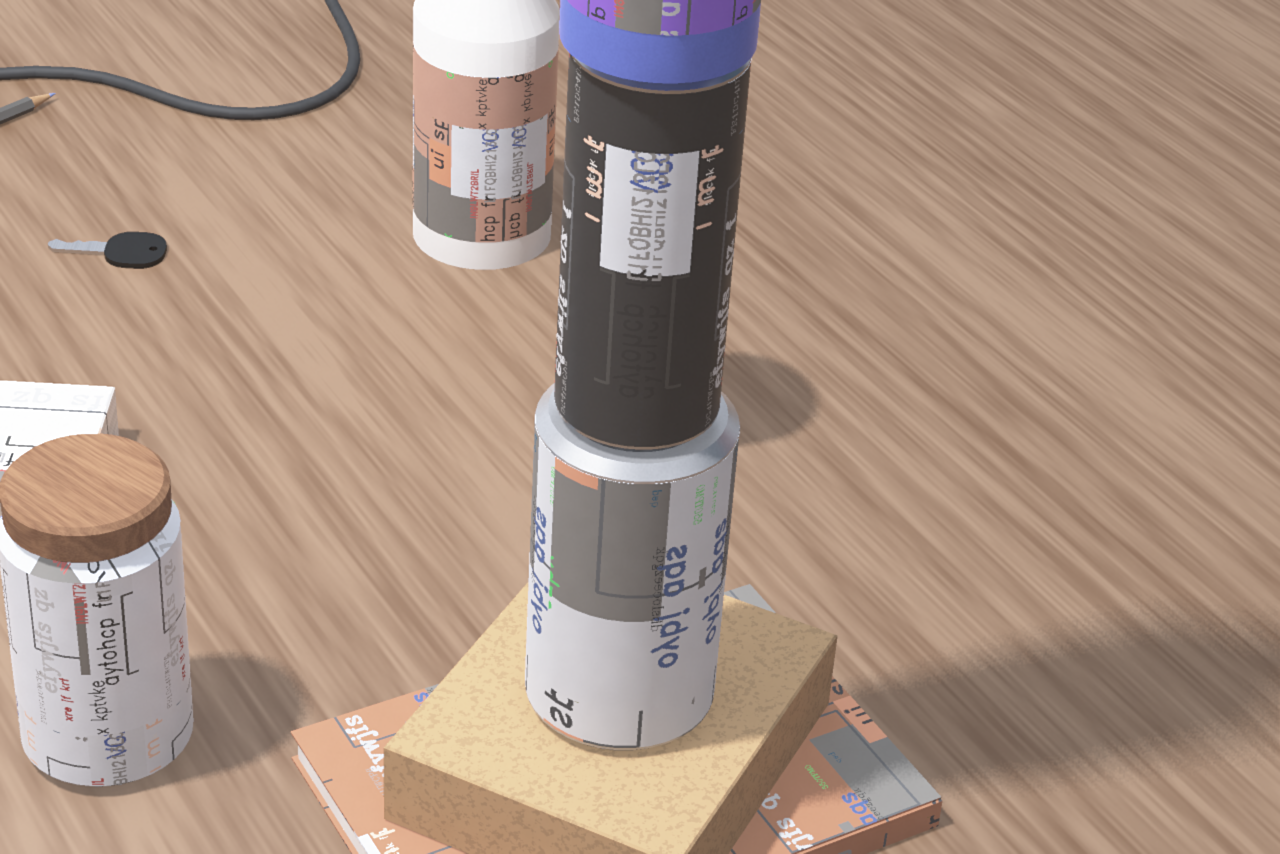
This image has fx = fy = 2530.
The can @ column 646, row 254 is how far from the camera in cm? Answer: 74.5 centimeters
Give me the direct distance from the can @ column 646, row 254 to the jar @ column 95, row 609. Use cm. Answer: 23.8 centimeters
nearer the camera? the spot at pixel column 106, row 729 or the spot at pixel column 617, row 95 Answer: The spot at pixel column 617, row 95
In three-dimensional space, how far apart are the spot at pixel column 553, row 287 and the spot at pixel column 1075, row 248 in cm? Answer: 26.0 centimeters
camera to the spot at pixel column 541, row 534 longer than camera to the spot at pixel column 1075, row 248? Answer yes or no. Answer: No
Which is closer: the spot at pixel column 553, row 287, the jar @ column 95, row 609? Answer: The jar @ column 95, row 609
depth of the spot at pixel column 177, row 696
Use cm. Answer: 89.2 centimeters
